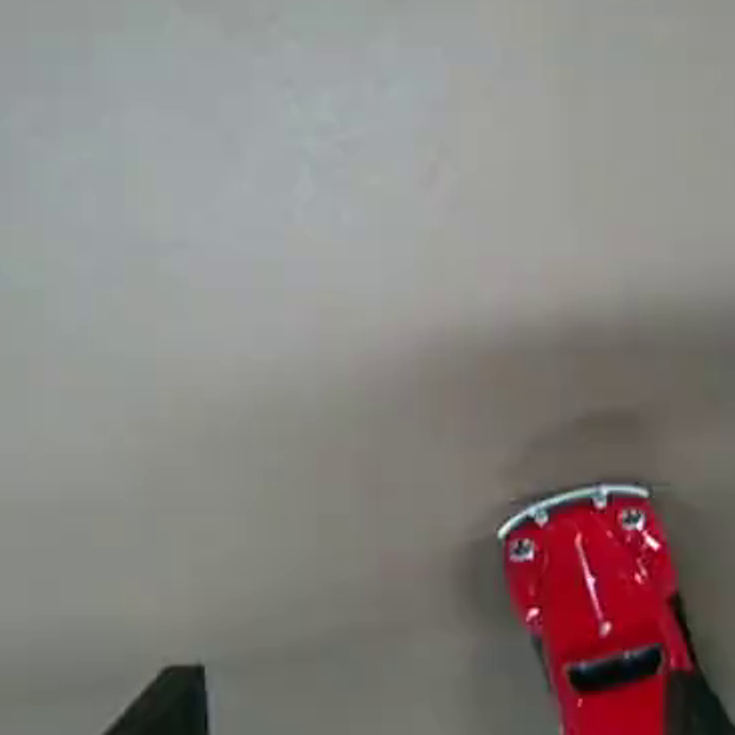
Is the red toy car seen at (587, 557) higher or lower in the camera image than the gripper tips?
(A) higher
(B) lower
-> (A)
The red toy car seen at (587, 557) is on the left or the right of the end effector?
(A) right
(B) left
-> (A)
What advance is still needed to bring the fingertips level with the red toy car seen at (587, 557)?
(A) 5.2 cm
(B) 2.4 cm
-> (A)
